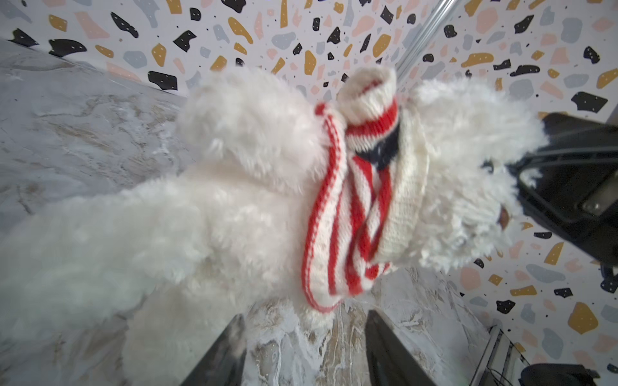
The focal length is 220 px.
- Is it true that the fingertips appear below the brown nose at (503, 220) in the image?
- yes
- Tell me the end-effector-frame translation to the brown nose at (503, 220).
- 10.8 centimetres right / 2.7 centimetres up / 3.8 centimetres forward
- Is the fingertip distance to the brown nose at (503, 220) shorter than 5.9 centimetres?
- no
